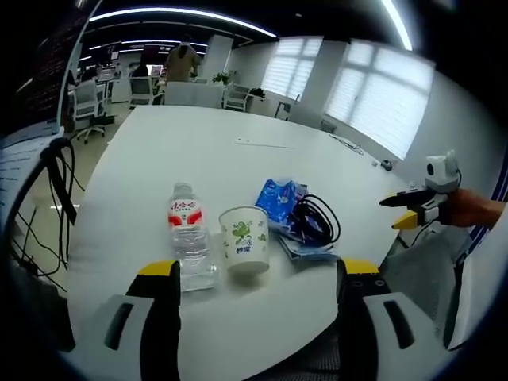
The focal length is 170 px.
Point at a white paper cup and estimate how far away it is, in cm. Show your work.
Pixel: (244, 224)
Edge pixels: (223, 241), (268, 238)
Apparent span = √((268 - 223)² + (241 - 238)²) = 45 px
Physical span ≈ 5.8 cm
Distance = focal length × physical span / apparent span = 170 × 5.8 / 45 = 21.9 cm
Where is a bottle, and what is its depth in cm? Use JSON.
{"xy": [189, 232], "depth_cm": 17.9}
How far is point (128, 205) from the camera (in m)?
0.229
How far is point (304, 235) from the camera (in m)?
0.268
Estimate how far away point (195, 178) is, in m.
0.349
